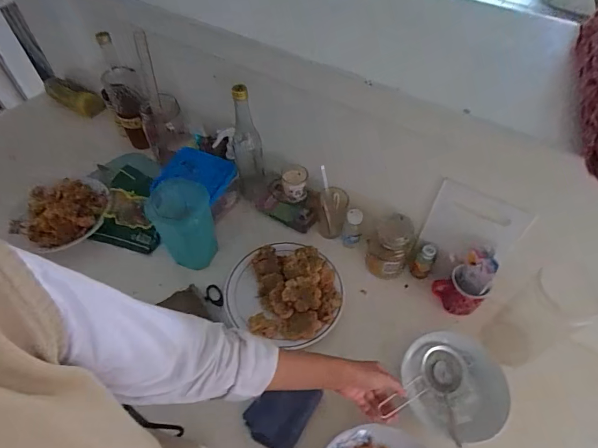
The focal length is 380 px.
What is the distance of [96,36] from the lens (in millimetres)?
788

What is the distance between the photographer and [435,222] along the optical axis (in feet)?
2.213

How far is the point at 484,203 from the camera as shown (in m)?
0.591

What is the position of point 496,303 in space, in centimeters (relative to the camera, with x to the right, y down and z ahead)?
(33.7, 13.5, 64.6)

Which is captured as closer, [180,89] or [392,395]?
[392,395]

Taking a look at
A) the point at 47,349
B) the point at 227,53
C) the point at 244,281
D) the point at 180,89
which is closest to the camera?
the point at 47,349

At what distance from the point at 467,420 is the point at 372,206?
15.45 inches

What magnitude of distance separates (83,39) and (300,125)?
1.718ft

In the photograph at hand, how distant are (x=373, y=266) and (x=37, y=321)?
23.53 inches

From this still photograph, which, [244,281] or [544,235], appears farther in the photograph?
[244,281]

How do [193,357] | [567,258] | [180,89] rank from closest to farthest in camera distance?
[193,357] → [567,258] → [180,89]

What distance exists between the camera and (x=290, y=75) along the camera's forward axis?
0.616m

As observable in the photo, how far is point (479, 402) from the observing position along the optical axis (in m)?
0.597

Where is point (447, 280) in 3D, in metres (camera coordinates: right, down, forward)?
(0.271, 0.102, 0.692)

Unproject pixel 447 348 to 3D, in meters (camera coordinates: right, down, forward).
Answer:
(0.248, 0.209, 0.636)

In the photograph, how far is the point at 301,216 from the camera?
2.663ft

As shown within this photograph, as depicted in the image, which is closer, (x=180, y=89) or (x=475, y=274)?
(x=475, y=274)

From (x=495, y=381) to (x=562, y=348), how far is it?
17.7cm

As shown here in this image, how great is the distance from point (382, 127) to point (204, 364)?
446mm

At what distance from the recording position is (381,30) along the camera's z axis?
102.3 cm

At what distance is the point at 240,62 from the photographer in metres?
0.655

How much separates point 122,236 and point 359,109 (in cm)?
54.4

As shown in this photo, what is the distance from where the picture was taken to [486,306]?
0.661 metres
